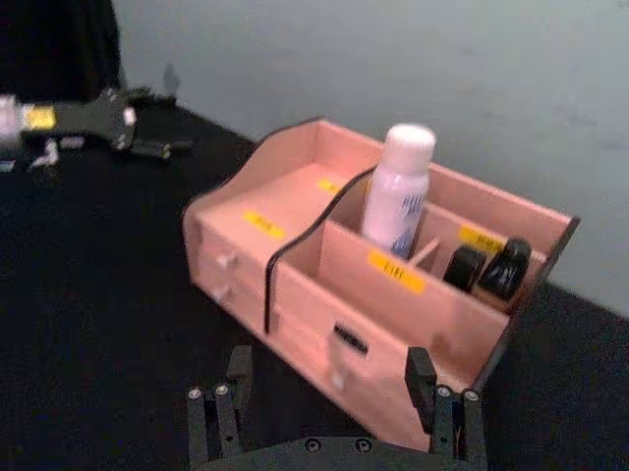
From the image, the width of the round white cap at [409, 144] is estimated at 3 cm.
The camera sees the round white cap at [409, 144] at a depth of 27 cm.
